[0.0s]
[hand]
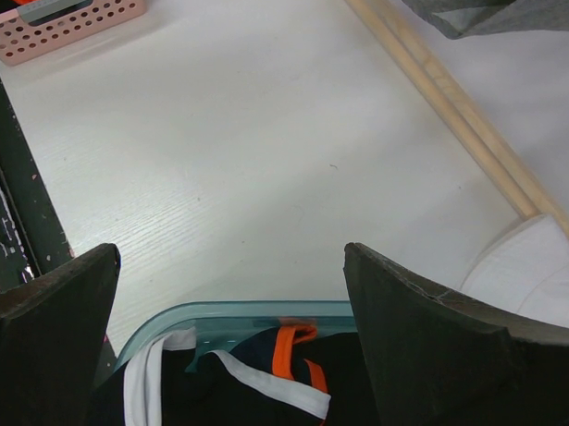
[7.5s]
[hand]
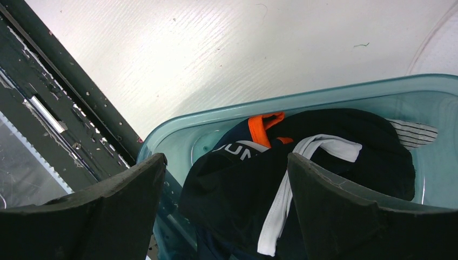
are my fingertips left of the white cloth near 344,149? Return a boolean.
true

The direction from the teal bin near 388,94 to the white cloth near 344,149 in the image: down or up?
down

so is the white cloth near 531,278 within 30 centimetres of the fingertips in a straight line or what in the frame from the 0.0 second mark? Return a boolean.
false

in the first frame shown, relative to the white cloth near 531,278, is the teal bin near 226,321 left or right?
left

